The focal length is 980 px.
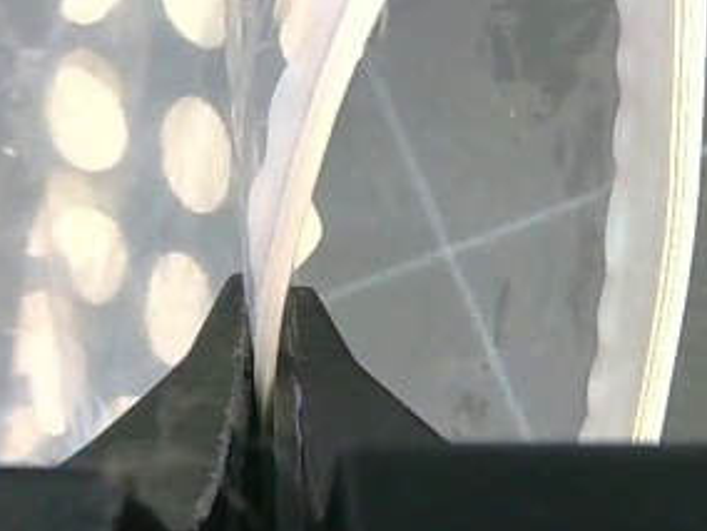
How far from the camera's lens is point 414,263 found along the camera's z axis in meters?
0.332

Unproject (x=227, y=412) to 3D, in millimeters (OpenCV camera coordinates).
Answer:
(-12, 14, 94)

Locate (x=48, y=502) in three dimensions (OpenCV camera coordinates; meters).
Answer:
(-0.010, 0.008, 0.034)

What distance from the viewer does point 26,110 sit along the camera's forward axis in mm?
318

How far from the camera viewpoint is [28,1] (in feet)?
1.003

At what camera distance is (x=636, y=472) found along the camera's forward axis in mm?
35

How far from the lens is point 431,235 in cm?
33.0

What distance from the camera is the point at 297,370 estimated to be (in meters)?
0.108

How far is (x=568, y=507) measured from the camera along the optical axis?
1.36 inches

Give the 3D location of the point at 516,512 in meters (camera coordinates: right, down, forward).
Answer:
(0.005, 0.008, 0.034)

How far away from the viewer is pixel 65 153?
1.057ft

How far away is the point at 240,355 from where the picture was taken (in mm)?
113
